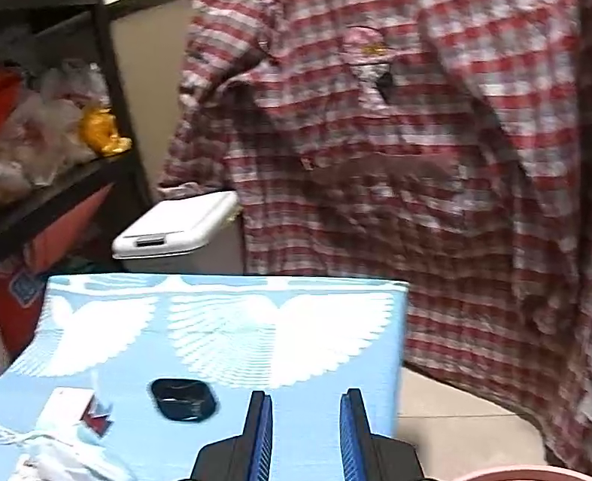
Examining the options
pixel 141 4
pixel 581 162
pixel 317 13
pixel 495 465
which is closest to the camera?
pixel 581 162

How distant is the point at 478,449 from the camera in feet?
2.195

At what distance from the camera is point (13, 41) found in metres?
0.832

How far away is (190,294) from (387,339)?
264 millimetres

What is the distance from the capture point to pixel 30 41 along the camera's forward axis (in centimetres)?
86.8

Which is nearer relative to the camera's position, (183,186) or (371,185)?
(371,185)

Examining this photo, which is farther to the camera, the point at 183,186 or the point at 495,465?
the point at 183,186

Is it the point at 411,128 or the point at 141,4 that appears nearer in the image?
the point at 411,128

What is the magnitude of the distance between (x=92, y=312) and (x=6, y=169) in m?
0.322

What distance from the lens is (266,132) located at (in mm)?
872

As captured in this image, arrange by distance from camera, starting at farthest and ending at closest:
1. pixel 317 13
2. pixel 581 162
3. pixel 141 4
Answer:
pixel 141 4 > pixel 317 13 > pixel 581 162

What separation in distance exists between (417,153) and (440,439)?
0.472m

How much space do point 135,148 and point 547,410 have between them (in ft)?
3.111

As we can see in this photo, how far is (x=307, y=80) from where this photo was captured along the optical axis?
2.560ft

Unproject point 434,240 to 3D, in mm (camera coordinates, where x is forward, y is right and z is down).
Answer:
(714, 219, -3)

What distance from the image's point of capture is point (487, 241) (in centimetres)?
65.1

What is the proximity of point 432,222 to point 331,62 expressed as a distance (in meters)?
0.317

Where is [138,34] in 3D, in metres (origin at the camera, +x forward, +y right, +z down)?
(0.862, -0.327, -0.438)

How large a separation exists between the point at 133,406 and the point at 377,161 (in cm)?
53.1

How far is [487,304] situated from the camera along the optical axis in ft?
2.324

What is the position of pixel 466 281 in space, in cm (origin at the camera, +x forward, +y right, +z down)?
(73.1, 28.2, 6.4)

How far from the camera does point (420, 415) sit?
76.3 cm

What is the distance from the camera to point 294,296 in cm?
56.3
